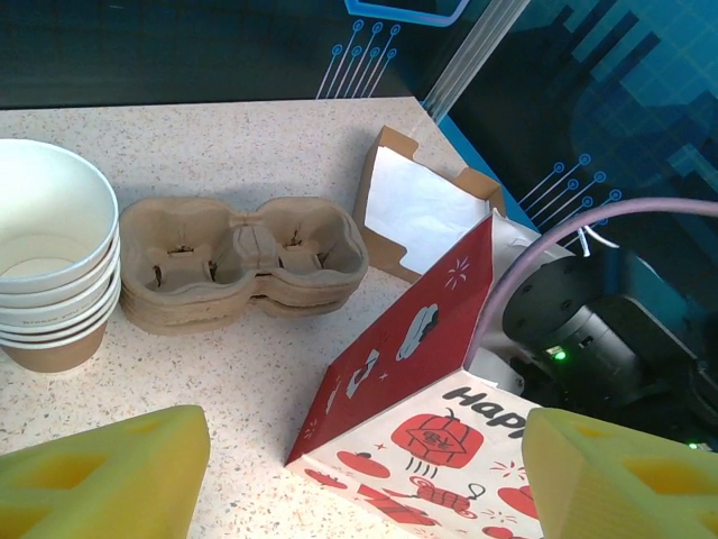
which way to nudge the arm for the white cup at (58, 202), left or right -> left
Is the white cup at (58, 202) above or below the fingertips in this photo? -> above
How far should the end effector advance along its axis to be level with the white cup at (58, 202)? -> 17.8 centimeters
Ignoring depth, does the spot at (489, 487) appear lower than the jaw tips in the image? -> yes
